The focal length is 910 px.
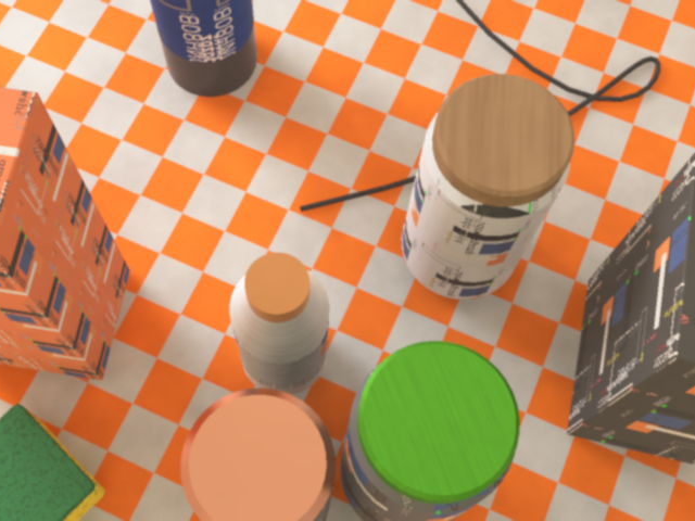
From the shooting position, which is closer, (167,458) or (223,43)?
(167,458)

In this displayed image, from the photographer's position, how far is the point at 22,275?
0.366 meters

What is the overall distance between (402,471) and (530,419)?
7.12 inches

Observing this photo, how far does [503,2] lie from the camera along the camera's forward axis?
620mm

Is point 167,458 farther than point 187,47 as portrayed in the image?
No

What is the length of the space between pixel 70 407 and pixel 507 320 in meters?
0.257

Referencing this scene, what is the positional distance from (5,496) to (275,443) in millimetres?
169

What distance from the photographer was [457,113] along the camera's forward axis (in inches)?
16.67

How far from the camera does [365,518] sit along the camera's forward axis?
0.472 m

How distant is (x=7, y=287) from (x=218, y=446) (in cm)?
11.0

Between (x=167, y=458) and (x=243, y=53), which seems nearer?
(x=167, y=458)

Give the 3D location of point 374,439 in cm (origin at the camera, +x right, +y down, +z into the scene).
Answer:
(1.0, 7.1, 35.9)

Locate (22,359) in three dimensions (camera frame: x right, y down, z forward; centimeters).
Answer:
(-18.0, 5.5, 49.4)

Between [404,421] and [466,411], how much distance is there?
0.083 feet

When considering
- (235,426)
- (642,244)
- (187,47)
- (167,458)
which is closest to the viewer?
(235,426)

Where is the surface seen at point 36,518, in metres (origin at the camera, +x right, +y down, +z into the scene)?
(-0.159, 0.132, 0.457)

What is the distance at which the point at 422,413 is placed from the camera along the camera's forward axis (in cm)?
36.4

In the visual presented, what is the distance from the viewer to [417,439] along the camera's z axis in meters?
0.360

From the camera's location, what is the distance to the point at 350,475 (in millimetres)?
427

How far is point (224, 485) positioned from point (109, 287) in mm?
166

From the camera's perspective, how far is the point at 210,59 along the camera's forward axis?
0.545 metres

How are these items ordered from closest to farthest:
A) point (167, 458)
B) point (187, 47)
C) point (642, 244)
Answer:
point (642, 244), point (167, 458), point (187, 47)

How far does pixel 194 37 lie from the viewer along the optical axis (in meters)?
0.524
